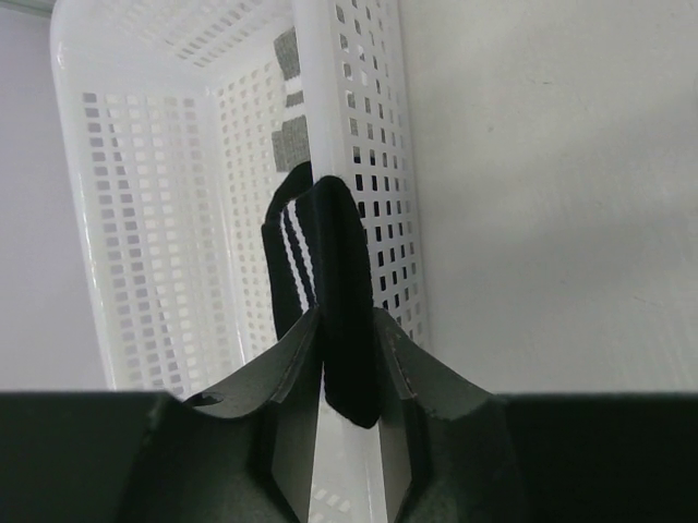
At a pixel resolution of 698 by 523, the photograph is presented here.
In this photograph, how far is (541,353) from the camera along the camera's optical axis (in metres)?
0.206

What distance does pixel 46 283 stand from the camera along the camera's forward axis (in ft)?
1.566

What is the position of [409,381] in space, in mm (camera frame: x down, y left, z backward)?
(22, -11, -84)

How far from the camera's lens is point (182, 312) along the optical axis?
1.053ft

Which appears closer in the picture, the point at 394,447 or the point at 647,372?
the point at 394,447

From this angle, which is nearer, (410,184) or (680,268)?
(680,268)

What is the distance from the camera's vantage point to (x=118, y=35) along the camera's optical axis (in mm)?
284

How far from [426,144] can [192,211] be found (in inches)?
7.47

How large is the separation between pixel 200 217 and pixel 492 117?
22.5cm

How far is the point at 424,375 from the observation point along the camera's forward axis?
3.43 inches

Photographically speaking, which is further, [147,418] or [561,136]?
[561,136]

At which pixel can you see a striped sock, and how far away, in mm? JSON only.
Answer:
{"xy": [325, 240], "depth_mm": 139}

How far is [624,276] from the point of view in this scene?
17.7 centimetres

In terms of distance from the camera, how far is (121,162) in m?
0.297

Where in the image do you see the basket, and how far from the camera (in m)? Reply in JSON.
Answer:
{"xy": [142, 218], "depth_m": 0.305}

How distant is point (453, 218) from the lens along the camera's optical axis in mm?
226

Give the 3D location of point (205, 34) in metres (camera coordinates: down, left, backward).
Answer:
(-0.158, 0.099, -0.286)

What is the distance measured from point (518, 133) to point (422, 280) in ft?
0.293

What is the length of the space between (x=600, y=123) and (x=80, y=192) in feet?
1.005
